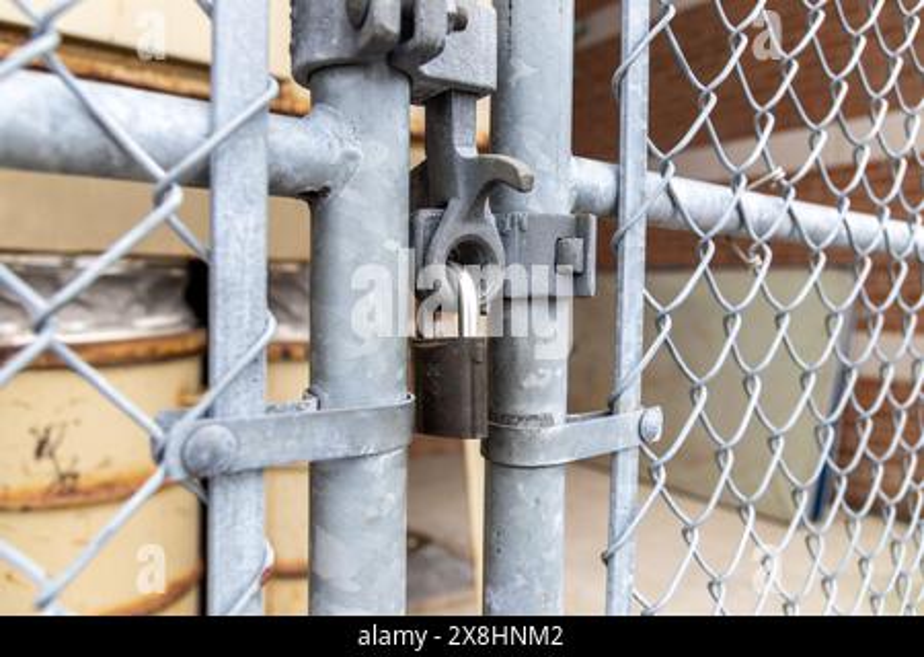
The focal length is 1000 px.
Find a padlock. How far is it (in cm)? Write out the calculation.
Pixel: (454, 372)
Endpoints: (446, 436), (465, 272)
Size in pixels = √((465 - 446)² + (436 - 272)²) = 165 px
Real size ≈ 8.0 cm
Distance = focal length × real size / size in pixels = 1000 × 8.0 / 165 = 48.5 cm
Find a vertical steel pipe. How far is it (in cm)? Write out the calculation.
Pixel: (356, 350)
Endpoints: (356, 612), (368, 66)
Size in pixels = √((368 - 356)² + (612 - 66)²) = 546 px
Real size ≈ 25.1 cm
Distance = focal length × real size / size in pixels = 1000 × 25.1 / 546 = 46.0 cm
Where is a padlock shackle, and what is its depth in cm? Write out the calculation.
Pixel: (467, 300)
Endpoints: (460, 265), (471, 335)
Size in pixels = √((471 - 460)² + (335 - 265)²) = 71 px
Real size ≈ 3.4 cm
Distance = focal length × real size / size in pixels = 1000 × 3.4 / 71 = 47.9 cm
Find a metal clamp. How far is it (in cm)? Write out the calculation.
Pixel: (284, 438)
Endpoints: (163, 454), (413, 423)
Size in pixels = √((413 - 163)² + (454 - 423)²) = 252 px
Real size ≈ 10.9 cm
Distance = focal length × real size / size in pixels = 1000 × 10.9 / 252 = 43.3 cm
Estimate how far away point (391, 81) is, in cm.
46.0
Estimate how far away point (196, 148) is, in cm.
41.0
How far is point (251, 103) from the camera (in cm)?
41.8
